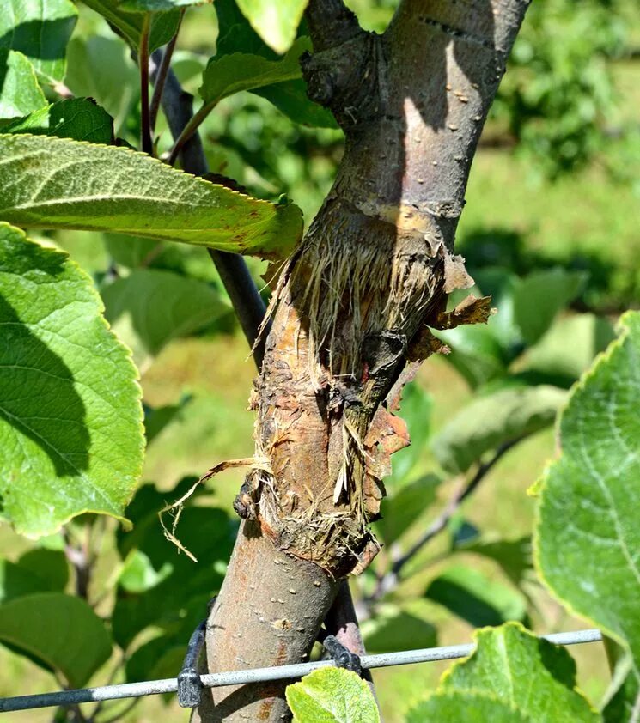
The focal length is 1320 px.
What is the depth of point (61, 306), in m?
0.356
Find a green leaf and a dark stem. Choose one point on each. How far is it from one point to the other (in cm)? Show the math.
Green leaf: pixel (522, 675), depth ~ 34.6 cm
Dark stem: pixel (439, 522), depth ~ 67.9 cm
Difference across the image ~ 0.8 cm
Depth difference = 67.9 - 34.6 = 33.3 cm
Total distance = sqrt(difference across the image**2 + depth difference**2) = sqrt(0.8**2 + 33.3**2) = 33.3 cm
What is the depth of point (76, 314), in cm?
35.6
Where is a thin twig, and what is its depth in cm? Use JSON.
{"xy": [222, 259], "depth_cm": 42.6}
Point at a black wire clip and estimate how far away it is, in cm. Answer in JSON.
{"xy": [191, 671], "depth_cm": 37.7}
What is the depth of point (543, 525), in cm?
32.7
